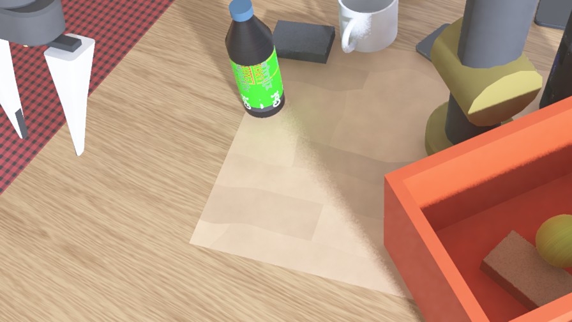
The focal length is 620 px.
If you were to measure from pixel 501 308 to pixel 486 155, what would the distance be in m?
0.189

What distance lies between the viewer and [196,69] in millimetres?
1001

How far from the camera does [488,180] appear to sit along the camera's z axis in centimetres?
73.1

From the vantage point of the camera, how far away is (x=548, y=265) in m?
0.720

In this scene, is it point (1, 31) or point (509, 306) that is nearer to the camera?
point (1, 31)

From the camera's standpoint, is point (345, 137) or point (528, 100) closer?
point (528, 100)

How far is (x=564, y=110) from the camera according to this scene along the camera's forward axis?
668mm

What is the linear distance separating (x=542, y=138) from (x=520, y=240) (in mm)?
128

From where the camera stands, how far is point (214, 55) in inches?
39.90

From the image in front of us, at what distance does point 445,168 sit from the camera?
66.4 centimetres

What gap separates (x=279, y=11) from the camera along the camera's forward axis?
104.9 cm

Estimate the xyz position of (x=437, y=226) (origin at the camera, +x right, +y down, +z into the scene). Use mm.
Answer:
(191, 82, 780)

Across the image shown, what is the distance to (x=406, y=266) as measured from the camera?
2.356ft

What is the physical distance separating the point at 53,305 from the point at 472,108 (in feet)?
1.900

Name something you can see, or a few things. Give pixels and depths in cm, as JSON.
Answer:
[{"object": "box", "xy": [303, 41], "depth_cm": 97.5}, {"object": "bottle", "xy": [254, 61], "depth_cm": 82.7}, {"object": "mug", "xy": [367, 25], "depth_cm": 92.6}]

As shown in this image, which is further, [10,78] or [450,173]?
[450,173]

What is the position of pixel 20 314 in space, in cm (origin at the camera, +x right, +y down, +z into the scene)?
(-34.6, 20.0, 80.6)

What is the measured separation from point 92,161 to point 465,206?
0.538 m
